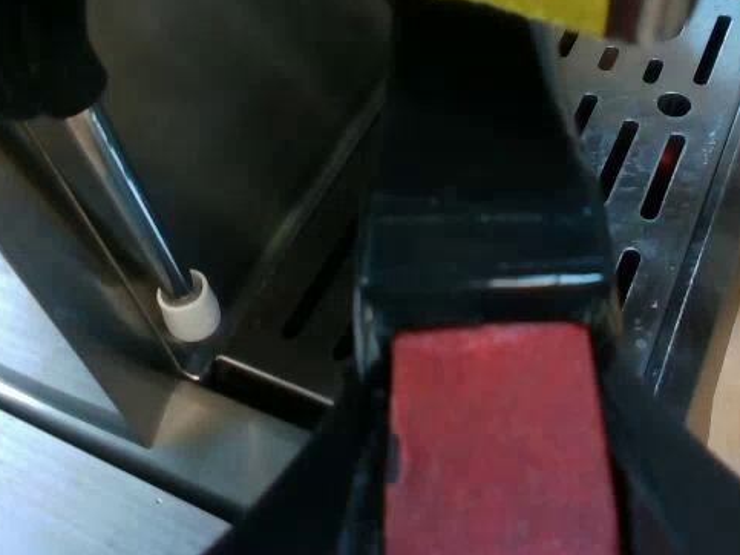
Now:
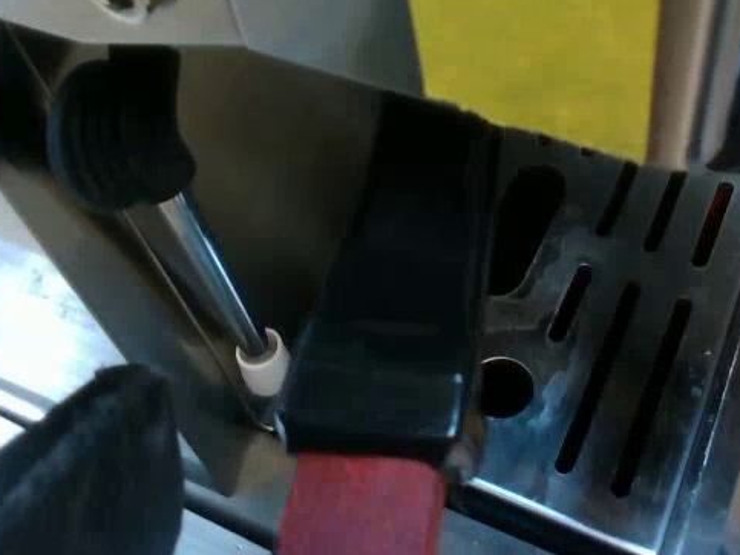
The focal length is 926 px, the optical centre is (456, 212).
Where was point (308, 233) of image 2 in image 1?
[239, 173]
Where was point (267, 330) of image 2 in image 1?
[191, 270]
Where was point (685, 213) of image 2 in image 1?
[633, 167]
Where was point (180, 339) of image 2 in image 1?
[94, 277]
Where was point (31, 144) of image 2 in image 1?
out of view
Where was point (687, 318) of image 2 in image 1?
[632, 271]
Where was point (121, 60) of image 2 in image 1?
out of view
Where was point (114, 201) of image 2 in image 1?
[13, 111]
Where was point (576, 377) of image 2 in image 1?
hidden
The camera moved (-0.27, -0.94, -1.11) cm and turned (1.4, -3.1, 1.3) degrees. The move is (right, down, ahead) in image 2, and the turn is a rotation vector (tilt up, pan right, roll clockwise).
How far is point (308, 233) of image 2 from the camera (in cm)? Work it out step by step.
In image 1: (239, 173)
Lens distortion: small
With the camera's turn undone = (239, 173) rotated by (-1.4, 3.1, -1.3) degrees = (291, 200)
Shift in y = 200 - 233 = -33 px
Pixels from centre = 200 - 212 = -12 px
Depth = (focal length * move down - pixels from centre * move ahead) / shift = (926 * (-0.94) - (-12) * (-1.11)) / (-33) = (-870.44 - 13.32) / (-33) = -883.76 / (-33) = 26.8 cm
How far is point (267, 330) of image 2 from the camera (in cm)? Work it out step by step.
In image 1: (191, 270)
Lens distortion: small
With the camera's turn undone = (191, 270) rotated by (-1.4, 3.1, -1.3) degrees = (246, 297)
Shift in y = 297 - 330 = -33 px
Pixels from centre = 297 - 212 = 85 px
Depth = (focal length * move down - pixels from centre * move ahead) / shift = (926 * (-0.94) - 85 * (-1.11)) / (-33) = (-870.44 - (-94.35)) / (-33) = -776.09 / (-33) = 23.5 cm
